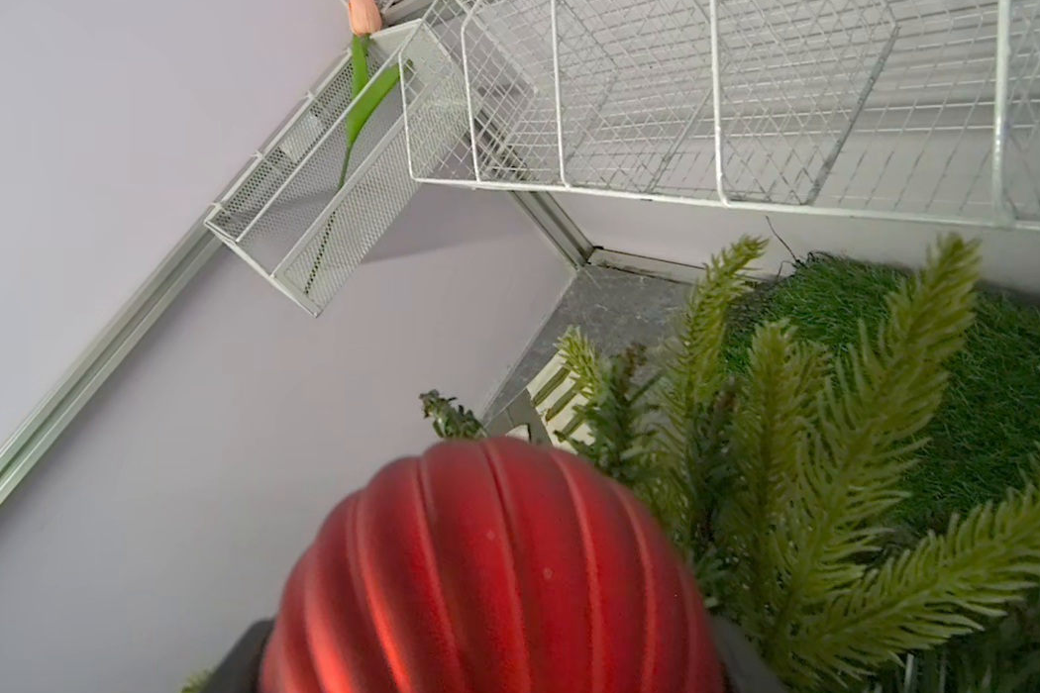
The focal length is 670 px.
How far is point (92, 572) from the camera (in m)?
0.69
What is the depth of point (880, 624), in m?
0.16
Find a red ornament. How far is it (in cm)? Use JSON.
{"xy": [491, 688], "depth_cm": 6.3}
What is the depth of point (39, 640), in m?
0.67
